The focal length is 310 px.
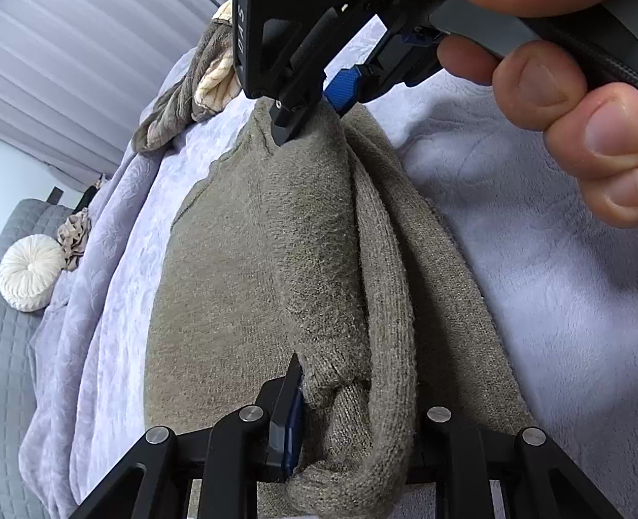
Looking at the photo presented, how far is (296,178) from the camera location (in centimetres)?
11.8

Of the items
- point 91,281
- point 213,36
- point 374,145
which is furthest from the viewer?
point 91,281

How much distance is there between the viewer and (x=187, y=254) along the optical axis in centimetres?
22.3

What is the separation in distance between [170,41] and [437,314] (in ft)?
5.863

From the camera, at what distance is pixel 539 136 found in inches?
4.67

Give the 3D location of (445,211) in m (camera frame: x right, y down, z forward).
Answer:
(0.061, -0.024, 0.143)

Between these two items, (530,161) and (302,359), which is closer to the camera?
(302,359)

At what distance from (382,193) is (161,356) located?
16.4cm

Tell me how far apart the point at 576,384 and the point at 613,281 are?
4.2 centimetres

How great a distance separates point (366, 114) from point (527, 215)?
0.411ft

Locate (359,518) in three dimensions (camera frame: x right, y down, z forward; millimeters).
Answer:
(8, 63, 57)

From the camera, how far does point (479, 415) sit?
8.7cm

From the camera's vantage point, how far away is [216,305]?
0.573 feet

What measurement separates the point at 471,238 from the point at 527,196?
0.110 ft

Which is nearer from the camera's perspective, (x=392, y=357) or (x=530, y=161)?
(x=392, y=357)

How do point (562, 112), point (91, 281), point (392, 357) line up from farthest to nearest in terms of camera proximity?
point (91, 281), point (392, 357), point (562, 112)

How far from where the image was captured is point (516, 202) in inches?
4.69

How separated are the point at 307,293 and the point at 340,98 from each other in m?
0.104

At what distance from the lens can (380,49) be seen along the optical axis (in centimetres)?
12.3

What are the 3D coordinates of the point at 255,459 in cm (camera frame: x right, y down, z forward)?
(-1.6, 4.7, 6.3)

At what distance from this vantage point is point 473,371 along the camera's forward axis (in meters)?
0.096

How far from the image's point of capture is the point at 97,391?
41.0cm

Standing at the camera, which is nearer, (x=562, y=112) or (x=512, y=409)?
(x=562, y=112)
